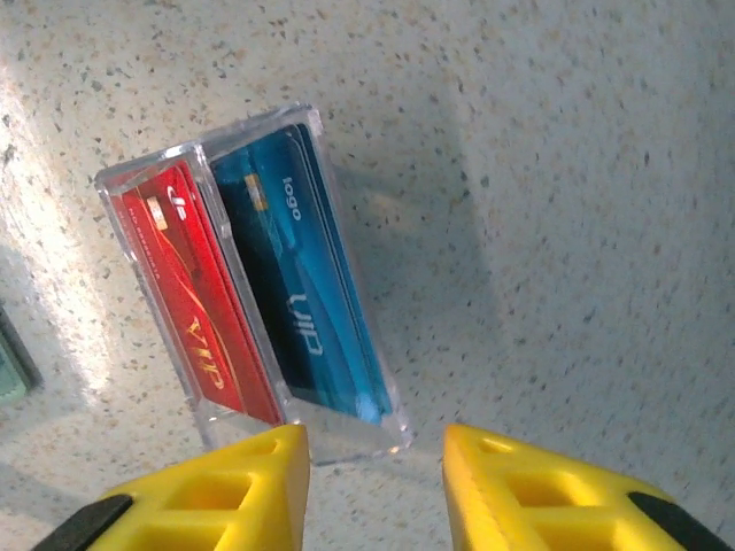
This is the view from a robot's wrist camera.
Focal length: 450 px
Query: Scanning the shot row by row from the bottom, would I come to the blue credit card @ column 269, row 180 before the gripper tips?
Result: no
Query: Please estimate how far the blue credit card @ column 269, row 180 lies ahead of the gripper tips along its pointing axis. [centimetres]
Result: 5.6
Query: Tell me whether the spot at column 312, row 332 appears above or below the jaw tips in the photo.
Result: above
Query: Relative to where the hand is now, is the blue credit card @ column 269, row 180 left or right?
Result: left
